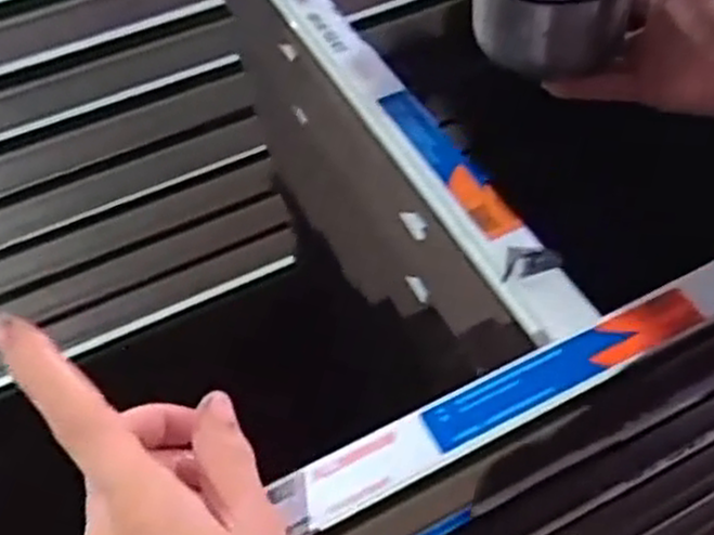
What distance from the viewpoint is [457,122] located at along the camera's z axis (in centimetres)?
112.4

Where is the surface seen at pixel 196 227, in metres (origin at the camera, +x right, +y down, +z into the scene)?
(-0.203, -0.052, 1.083)

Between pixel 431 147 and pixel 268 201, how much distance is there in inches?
22.35

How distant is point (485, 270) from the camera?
1.567ft

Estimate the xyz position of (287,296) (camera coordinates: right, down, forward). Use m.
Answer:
(-0.098, 0.040, 1.212)

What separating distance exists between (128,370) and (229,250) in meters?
0.233

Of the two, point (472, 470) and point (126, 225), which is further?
point (126, 225)

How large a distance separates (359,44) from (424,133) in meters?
0.115

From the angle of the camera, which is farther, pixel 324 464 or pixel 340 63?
pixel 340 63

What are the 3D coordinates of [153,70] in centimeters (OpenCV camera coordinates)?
(-21.7, -21.1, 90.4)

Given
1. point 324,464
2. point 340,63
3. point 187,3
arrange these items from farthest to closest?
point 187,3, point 340,63, point 324,464

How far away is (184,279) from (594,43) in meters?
0.756

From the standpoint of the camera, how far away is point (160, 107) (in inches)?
37.02

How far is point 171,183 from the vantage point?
3.365 ft

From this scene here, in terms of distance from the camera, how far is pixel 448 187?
1.640 feet

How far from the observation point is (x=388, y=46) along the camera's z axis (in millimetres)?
1006

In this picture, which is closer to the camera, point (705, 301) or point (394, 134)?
point (705, 301)

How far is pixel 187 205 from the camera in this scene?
3.459ft

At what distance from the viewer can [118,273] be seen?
43.65 inches

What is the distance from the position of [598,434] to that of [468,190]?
0.520 feet

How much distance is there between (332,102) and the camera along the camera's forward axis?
2.055 feet

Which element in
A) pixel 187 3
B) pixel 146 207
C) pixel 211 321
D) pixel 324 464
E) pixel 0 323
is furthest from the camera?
pixel 211 321

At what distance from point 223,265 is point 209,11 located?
393 mm
